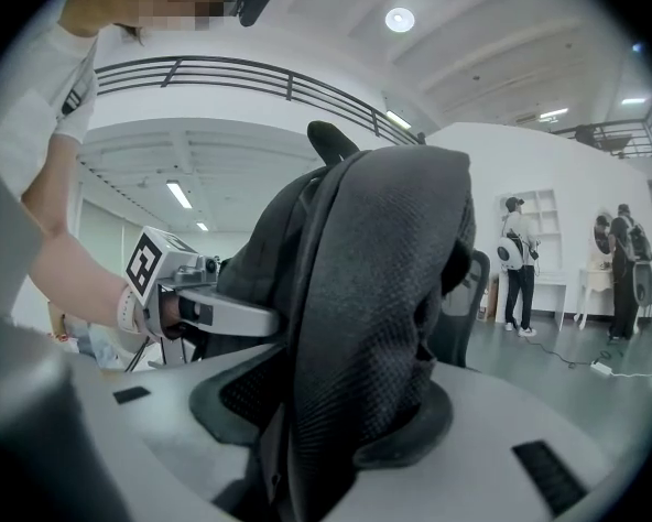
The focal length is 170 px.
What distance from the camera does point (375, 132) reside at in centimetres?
224.7

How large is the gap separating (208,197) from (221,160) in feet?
4.583

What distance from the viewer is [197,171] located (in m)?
2.032

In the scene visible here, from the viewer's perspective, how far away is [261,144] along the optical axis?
1819 millimetres

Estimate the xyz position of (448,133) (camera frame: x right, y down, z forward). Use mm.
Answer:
(2546, -2612, 2435)

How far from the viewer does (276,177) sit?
107.68 inches

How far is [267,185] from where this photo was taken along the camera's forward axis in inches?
116.68

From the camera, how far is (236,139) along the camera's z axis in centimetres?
161.1

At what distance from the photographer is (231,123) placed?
46.22 inches

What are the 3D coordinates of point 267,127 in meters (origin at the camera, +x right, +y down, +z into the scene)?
(-0.582, -1.330, 1.319)

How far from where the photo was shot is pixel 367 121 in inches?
87.45

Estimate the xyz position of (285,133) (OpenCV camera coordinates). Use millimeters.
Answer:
(-419, -1337, 1454)

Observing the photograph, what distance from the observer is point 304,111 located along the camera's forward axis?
4.958 ft
